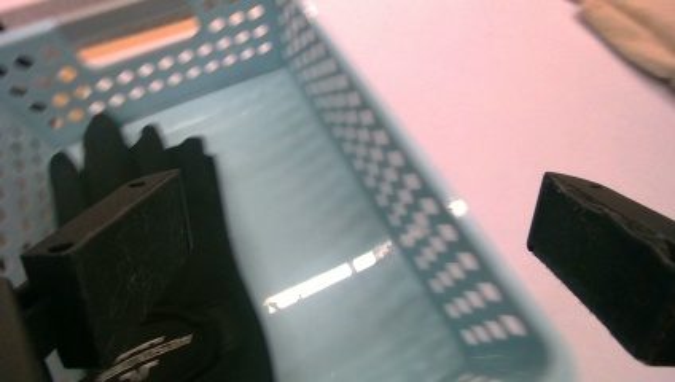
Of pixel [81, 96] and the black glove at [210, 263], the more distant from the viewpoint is pixel [81, 96].
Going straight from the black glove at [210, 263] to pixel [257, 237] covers 4.0 cm.
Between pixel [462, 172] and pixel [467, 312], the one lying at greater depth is pixel [462, 172].
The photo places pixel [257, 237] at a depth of 22.5 cm.
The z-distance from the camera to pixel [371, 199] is 23.3 cm.
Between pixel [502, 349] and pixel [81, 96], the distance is 30.6 cm.
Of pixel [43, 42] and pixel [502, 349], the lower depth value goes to pixel [502, 349].
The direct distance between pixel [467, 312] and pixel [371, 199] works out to 9.2 cm.
